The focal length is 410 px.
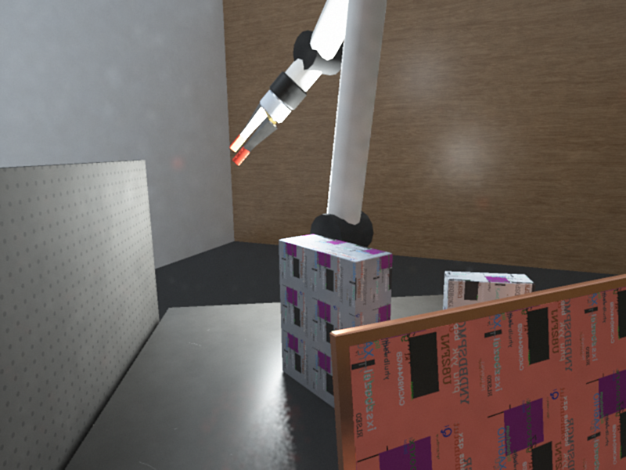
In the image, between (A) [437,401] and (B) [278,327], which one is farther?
(B) [278,327]

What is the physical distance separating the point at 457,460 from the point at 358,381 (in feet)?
0.353

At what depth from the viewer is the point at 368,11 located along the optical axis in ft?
1.779

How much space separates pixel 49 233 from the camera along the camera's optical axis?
464 mm

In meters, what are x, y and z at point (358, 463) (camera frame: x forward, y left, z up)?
(0.263, -0.029, -0.147)

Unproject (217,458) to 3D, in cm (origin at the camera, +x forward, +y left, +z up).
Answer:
(44.5, 10.4, -24.3)

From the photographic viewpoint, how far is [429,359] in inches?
11.13

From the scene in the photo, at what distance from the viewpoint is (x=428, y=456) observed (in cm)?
28.5

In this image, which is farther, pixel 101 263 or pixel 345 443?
pixel 101 263

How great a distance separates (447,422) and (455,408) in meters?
0.012

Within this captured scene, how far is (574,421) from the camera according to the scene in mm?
344

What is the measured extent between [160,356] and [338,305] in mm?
352

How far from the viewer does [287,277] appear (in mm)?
577

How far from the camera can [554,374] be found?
0.333 metres

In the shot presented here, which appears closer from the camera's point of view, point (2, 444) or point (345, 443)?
point (345, 443)

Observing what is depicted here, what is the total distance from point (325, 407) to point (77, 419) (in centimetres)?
31.3

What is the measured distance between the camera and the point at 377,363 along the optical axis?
26.6 cm
